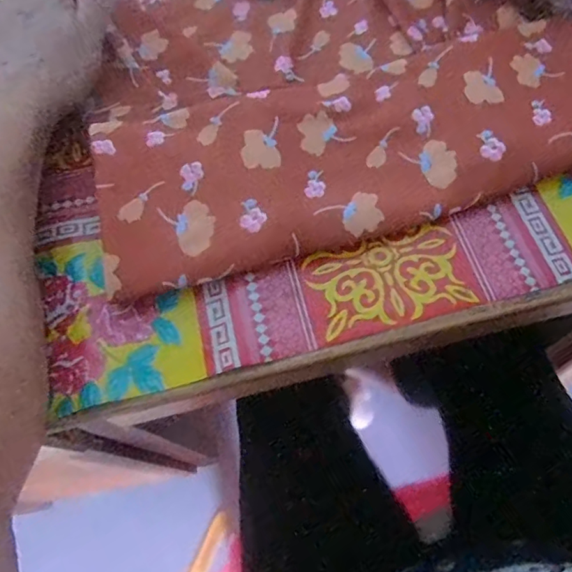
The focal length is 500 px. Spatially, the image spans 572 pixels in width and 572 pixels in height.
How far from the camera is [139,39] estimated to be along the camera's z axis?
0.347m

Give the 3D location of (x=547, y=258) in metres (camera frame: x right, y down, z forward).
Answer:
(0.144, -0.015, 0.266)

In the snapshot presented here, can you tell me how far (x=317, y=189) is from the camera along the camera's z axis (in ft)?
0.907

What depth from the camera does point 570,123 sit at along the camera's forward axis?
277 millimetres

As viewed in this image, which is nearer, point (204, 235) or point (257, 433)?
point (204, 235)

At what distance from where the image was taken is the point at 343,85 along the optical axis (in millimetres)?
306

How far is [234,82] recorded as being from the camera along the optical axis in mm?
322

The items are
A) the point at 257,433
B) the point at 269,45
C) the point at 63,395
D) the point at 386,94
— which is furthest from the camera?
the point at 257,433

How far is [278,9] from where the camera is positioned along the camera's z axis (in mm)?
346

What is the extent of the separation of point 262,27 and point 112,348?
24.0cm

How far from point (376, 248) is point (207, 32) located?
0.679 ft

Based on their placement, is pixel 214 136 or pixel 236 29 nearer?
pixel 214 136

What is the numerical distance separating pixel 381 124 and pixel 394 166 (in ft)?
0.099

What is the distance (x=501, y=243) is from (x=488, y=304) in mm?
39

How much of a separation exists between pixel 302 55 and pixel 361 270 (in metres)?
0.166

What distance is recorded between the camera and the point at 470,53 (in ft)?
0.978

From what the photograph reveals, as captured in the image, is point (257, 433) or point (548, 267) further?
point (257, 433)

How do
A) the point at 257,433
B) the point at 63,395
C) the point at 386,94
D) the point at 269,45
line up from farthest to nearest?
the point at 257,433
the point at 269,45
the point at 386,94
the point at 63,395

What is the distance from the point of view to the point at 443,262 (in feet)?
0.887

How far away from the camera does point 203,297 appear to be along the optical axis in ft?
0.901

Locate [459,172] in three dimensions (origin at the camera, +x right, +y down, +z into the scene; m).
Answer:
(0.099, -0.065, 0.275)

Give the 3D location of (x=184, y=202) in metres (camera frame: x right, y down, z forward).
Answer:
(-0.055, -0.046, 0.272)

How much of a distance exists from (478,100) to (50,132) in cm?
25.1
